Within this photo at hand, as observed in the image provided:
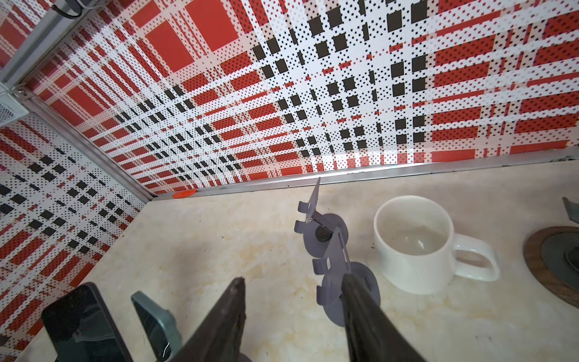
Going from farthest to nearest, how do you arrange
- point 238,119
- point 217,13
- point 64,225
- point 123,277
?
point 64,225, point 123,277, point 238,119, point 217,13

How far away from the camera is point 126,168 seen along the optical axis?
744 millimetres

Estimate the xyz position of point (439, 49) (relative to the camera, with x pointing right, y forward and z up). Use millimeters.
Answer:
(217, 301, 178)

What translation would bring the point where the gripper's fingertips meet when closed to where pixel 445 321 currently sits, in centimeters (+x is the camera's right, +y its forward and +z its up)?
(17.8, 14.1, -10.7)

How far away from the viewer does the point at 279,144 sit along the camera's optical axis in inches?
20.45

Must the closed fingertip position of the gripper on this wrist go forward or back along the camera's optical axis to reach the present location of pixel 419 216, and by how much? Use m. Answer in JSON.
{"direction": "forward", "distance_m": 0.175}

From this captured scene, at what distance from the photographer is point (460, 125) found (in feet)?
1.194

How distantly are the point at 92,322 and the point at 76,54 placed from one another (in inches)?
20.53

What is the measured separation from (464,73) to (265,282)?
0.454m

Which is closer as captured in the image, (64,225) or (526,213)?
(526,213)

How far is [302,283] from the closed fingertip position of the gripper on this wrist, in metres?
0.264

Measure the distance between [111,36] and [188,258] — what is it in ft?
1.523

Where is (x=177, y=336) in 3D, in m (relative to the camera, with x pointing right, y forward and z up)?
(-0.099, 0.174, -0.129)

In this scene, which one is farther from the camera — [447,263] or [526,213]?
[526,213]

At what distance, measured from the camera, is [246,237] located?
449mm

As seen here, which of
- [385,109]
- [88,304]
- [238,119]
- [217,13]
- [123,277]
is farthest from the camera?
[123,277]

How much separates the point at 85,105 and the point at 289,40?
614 millimetres

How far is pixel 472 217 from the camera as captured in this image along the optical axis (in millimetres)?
296

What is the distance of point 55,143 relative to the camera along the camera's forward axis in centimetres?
62.0

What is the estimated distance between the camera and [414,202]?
0.844ft

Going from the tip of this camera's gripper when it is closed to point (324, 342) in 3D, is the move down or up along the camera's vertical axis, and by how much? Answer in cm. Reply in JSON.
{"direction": "down", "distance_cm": 15.5}

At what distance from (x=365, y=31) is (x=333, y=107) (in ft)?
0.431

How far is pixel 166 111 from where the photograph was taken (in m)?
0.520

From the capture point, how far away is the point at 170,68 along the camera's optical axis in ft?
1.407

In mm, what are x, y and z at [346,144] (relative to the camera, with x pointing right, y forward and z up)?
(122, 470, 69)

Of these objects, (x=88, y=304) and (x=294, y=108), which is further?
(x=294, y=108)

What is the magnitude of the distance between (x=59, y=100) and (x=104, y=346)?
65.6 cm
